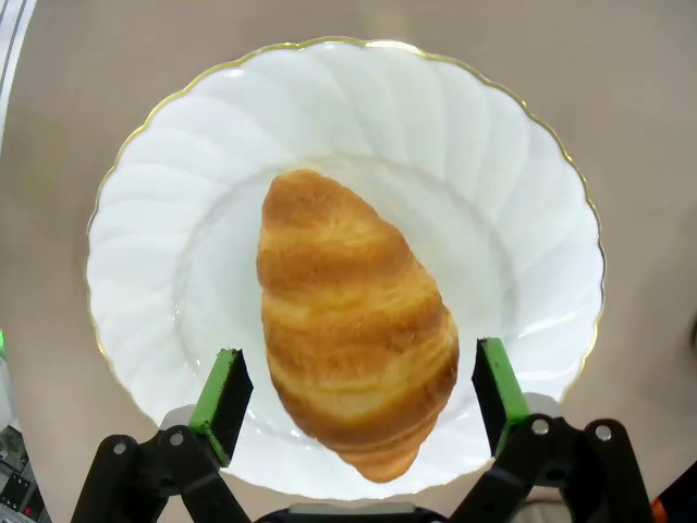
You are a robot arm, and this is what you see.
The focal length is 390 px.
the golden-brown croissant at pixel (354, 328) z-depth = 116mm
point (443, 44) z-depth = 118mm
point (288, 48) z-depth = 109mm
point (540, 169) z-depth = 124mm
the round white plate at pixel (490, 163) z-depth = 125mm
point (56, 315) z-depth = 171mm
